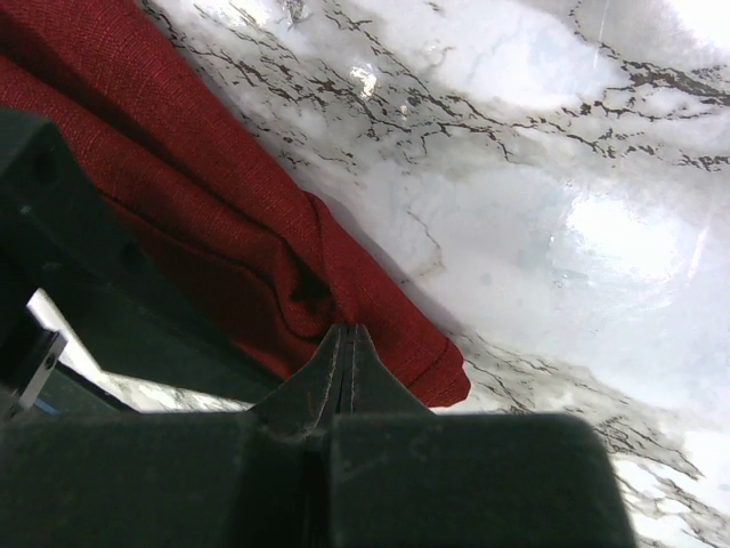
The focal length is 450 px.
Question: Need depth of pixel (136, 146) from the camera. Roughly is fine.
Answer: 15 cm

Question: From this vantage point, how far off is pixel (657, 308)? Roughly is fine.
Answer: 13 cm

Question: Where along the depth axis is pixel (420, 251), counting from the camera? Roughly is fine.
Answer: 15 cm

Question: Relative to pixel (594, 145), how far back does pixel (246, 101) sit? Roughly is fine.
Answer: 3 cm

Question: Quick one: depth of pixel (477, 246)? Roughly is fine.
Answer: 14 cm

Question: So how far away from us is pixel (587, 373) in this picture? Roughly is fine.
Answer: 16 cm

